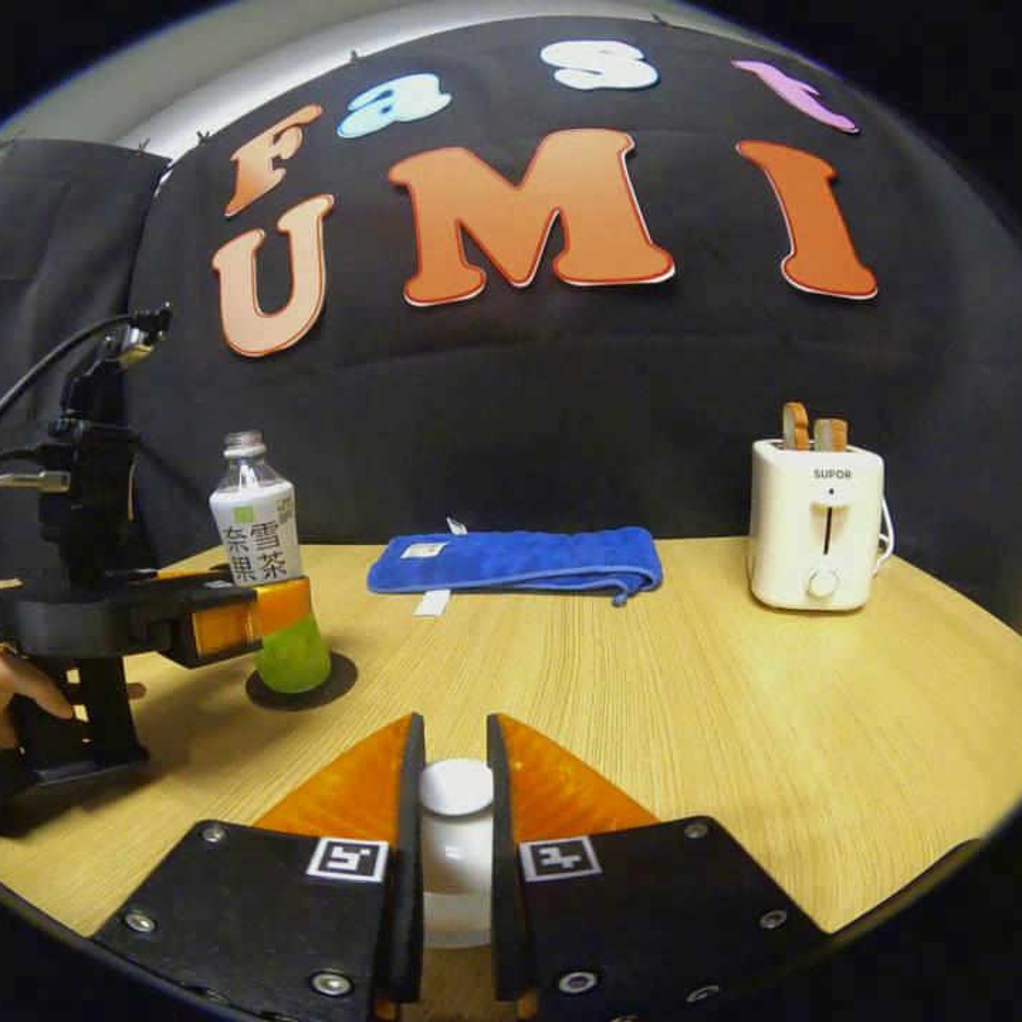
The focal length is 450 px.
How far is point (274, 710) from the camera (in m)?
0.272
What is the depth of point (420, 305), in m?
0.561
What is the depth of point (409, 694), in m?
0.289
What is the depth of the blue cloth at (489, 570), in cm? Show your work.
Physical size ≈ 33.7 cm
Edges: (367, 575), (660, 565)
Apparent size = sqrt((660 - 367)^2 + (575 - 565)^2) = 293 px
Depth = focal length * physical size / apparent size = 450 * 33.7 / 293 = 51.8 cm
